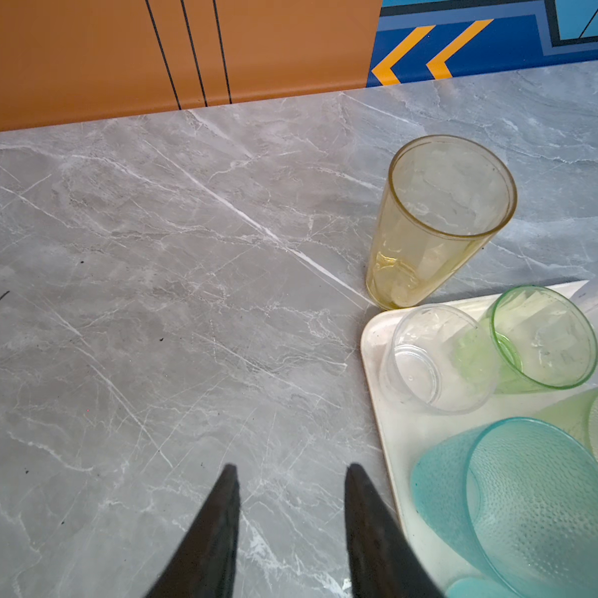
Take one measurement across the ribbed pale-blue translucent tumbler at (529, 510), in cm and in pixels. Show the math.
Actual span ≈ 8.1 cm
Edge pixels: (480, 571), (583, 446)
Span in the image = √((583 − 480)² + (571 − 446)²) = 162 px
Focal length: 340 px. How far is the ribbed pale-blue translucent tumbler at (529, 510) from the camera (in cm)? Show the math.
Distance from the camera = focal length × actual span ÷ span in the image = 340 × 8.1 ÷ 162 = 17.0 cm
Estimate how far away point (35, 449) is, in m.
0.28
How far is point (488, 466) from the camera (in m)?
0.17
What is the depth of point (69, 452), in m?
0.28
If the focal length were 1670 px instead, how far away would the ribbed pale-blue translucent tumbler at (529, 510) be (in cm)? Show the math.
Distance from the camera = focal length × actual span ÷ span in the image = 1670 × 8.1 ÷ 162 = 83.5 cm
